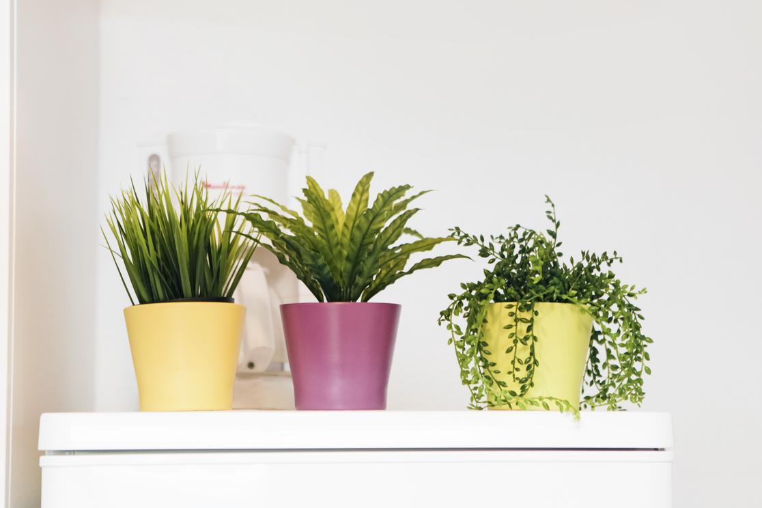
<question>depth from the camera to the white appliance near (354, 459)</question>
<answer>113cm.</answer>
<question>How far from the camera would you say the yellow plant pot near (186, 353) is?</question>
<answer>120cm.</answer>
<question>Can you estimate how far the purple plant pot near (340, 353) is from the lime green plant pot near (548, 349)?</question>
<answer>19cm.</answer>
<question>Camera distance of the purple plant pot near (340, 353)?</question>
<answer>121cm.</answer>
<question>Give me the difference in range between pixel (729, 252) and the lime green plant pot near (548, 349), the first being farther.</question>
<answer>56cm.</answer>
